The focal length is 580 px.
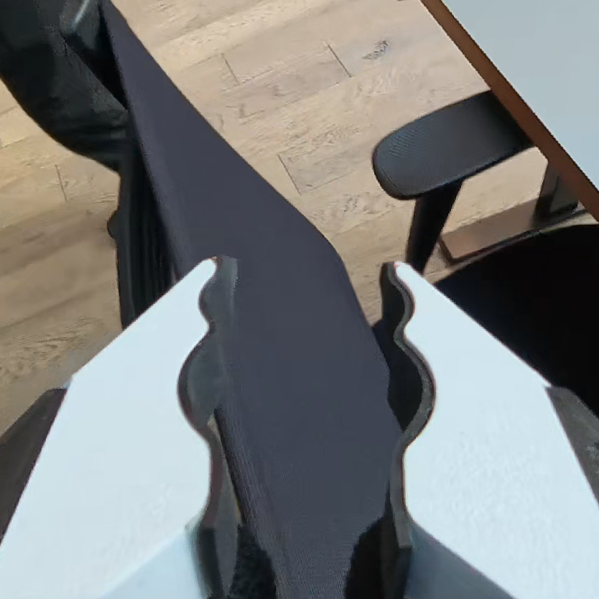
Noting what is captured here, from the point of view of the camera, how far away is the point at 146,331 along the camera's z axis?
0.353 ft

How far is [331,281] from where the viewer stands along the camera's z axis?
567 mm

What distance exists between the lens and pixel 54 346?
145.2 cm

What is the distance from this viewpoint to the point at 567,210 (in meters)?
1.335

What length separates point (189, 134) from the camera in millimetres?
305

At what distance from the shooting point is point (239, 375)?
0.692 ft
